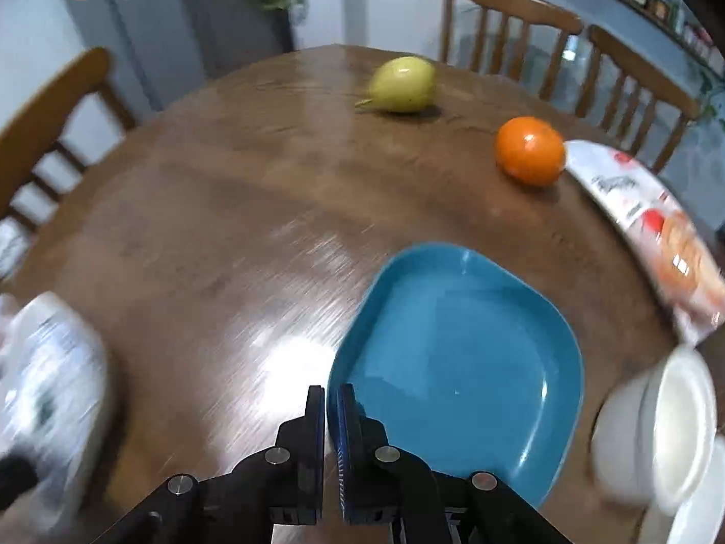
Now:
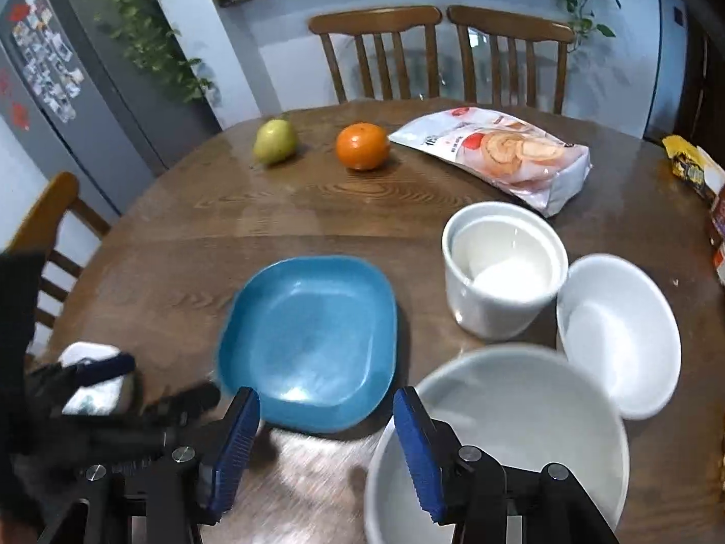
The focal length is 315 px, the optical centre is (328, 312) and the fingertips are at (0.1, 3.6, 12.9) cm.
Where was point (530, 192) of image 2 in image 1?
[688, 322]
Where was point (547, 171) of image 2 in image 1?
[711, 309]
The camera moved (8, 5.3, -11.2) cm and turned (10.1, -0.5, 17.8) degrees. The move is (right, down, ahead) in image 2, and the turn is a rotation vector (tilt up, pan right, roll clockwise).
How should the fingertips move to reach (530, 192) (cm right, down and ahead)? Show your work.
Match in image 1: (688, 322)
Lens distortion: too large to triangulate
Depth by eye ≈ 22.5 cm
Right of the camera ≈ 18.1 cm
Down from the camera ≈ -10.8 cm
Offset = (right, down, depth) - fingertips = (18.1, -10.8, 22.5) - (0.1, 3.6, 12.9) = (18.0, -14.4, 9.6) cm
Between the fingers? no
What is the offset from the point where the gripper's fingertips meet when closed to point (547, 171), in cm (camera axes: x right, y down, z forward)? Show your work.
Match in image 1: (711, 309)
Lens distortion: too large to triangulate
Depth by eye ≈ 20.5 cm
Right of the camera ≈ 19.1 cm
Down from the camera ≈ -12.3 cm
Offset = (right, down, depth) - fingertips = (19.1, -12.3, 20.5) - (0.1, 3.6, 12.9) = (19.0, -15.9, 7.6) cm
Between the fingers? no
